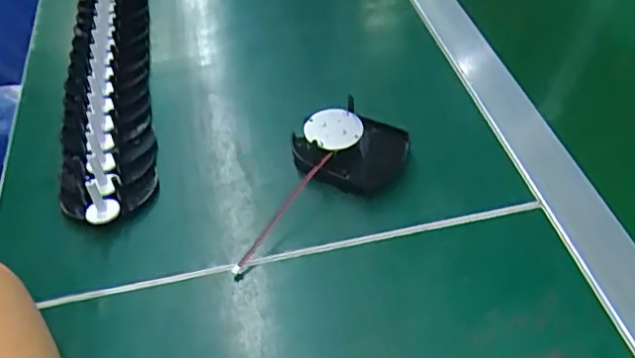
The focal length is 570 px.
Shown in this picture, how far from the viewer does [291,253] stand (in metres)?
0.336

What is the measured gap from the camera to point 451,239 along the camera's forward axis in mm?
342

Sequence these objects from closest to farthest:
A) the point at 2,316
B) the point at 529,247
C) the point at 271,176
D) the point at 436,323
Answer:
the point at 2,316
the point at 436,323
the point at 529,247
the point at 271,176

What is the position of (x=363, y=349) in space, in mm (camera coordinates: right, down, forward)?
(24, 88, 293)

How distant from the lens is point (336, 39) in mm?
603

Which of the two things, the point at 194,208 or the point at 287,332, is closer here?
the point at 287,332

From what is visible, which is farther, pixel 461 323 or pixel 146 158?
pixel 146 158

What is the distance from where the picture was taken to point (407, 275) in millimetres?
323

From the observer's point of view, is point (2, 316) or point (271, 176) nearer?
point (2, 316)

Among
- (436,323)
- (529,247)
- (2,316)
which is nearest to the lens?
(2,316)

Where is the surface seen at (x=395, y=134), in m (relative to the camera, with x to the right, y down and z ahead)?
(0.052, -0.029, 0.380)

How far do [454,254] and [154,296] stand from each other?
0.173m

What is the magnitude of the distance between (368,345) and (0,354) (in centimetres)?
16.8

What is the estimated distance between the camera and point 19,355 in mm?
240

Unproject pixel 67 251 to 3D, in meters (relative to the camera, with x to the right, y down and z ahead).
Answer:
(-0.151, 0.044, 0.344)

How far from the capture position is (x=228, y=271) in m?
0.328

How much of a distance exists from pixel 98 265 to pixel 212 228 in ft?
0.223

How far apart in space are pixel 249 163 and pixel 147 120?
0.082 m

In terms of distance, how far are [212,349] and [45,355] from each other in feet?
0.267

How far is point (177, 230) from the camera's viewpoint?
13.59 inches

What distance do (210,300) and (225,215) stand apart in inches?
2.23

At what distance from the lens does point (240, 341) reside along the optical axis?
30.2cm

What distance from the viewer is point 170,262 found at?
32.9cm
